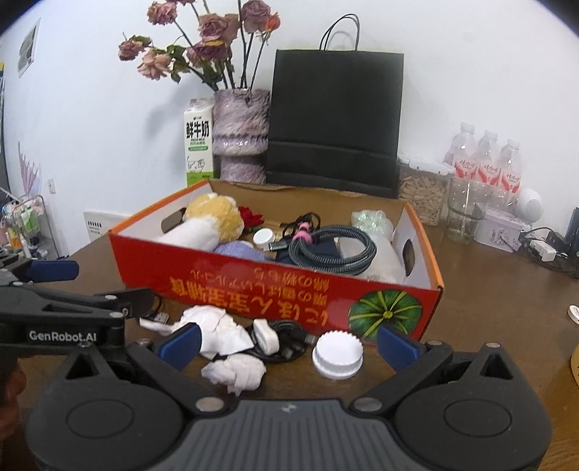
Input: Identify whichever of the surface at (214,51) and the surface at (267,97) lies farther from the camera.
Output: the surface at (267,97)
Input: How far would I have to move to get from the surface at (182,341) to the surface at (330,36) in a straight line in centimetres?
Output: 65.1 cm
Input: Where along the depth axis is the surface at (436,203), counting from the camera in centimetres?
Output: 46.1 cm
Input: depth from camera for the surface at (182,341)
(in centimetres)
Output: 10.9 cm
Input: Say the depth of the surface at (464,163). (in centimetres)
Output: 44.3 cm
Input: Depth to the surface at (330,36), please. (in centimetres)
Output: 44.2 cm
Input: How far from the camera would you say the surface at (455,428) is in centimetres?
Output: 4.1 cm
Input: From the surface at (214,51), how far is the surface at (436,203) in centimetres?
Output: 51.2 cm
